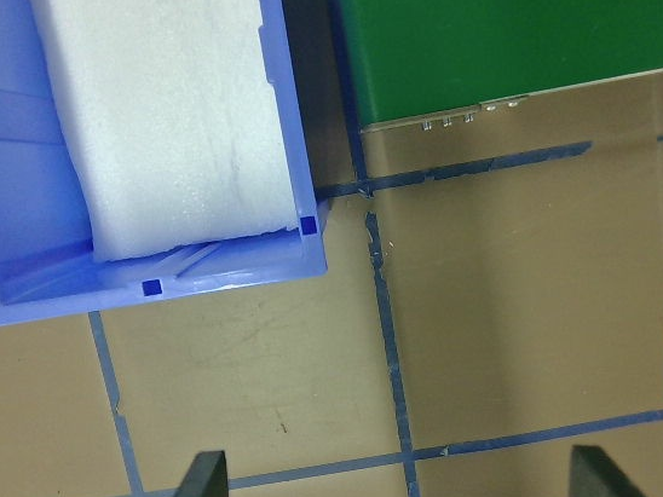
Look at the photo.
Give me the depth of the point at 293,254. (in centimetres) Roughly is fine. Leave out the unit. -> 34
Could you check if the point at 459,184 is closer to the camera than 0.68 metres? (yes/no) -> Yes.
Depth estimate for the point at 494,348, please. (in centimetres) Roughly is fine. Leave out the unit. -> 47
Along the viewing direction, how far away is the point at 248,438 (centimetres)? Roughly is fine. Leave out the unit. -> 49
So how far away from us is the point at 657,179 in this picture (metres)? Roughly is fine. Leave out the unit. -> 0.45
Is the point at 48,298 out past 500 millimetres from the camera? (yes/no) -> No.
